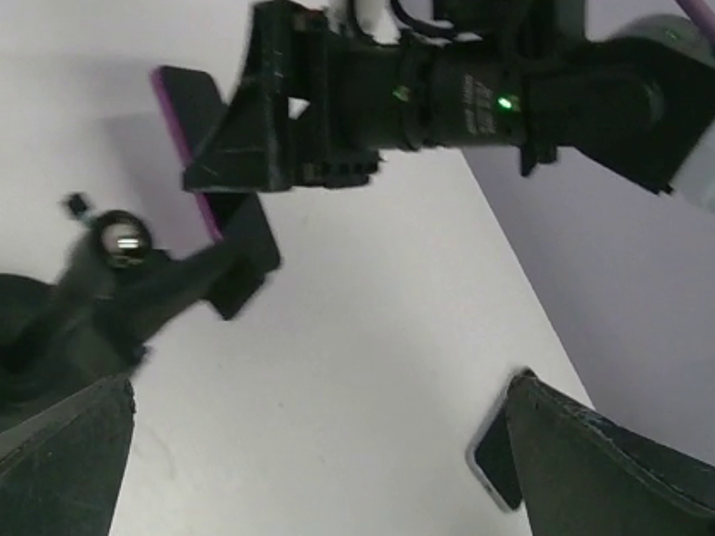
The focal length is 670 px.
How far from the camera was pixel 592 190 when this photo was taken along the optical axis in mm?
749

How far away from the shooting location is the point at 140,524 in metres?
0.376

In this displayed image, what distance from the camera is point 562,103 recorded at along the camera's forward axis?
305mm

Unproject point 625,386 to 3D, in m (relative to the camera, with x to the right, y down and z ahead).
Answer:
(0.307, 0.137, 0.773)

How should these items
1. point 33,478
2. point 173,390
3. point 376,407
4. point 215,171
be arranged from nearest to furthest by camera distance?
point 33,478, point 215,171, point 173,390, point 376,407

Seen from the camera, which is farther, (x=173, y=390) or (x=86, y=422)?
(x=173, y=390)

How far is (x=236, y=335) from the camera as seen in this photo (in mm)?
475

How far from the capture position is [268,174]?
1.217 ft

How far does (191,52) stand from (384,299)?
266 mm

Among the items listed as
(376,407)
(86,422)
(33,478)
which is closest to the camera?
(33,478)

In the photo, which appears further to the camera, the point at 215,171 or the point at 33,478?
the point at 215,171

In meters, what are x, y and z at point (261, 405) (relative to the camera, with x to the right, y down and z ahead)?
(-0.067, 0.097, 0.465)

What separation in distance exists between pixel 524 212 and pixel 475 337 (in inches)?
8.42

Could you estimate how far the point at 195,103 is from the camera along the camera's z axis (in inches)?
17.45

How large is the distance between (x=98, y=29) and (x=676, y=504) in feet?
1.754

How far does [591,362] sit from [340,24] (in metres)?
0.559

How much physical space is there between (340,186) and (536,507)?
286mm

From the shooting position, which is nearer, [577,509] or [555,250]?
[577,509]

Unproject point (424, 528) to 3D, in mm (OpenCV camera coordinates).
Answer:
(52, 204, 514)

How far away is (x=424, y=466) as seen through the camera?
1.776 ft

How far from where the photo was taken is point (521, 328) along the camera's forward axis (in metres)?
0.714

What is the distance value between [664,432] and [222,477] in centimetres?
55.0

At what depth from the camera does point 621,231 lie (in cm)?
73.9
